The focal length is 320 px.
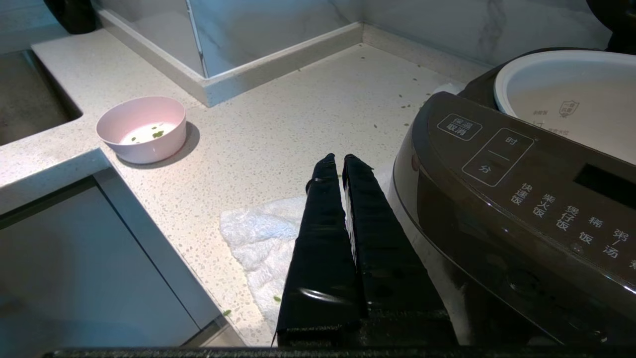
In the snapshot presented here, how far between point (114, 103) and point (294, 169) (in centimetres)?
35.7

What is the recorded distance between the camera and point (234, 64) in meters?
0.550

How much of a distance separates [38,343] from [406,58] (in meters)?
0.903

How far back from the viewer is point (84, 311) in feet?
2.049

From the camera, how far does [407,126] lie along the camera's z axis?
507mm

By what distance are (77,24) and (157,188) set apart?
59.7 cm

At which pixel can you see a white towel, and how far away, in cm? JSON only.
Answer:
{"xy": [258, 239], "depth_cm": 34.6}

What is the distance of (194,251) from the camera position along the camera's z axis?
0.349 m

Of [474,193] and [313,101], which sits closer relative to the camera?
[474,193]

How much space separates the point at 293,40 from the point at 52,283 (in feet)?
1.995

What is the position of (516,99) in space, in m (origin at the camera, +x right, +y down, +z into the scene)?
(0.194, -0.081, 0.309)

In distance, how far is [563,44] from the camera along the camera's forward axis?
483mm

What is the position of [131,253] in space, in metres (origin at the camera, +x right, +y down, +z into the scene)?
(-0.370, 0.142, 0.633)

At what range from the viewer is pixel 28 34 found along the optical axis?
745mm

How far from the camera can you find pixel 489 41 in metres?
0.558

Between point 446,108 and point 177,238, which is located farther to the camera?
point 177,238

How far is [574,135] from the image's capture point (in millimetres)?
369

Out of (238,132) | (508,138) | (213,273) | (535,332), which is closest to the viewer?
(535,332)
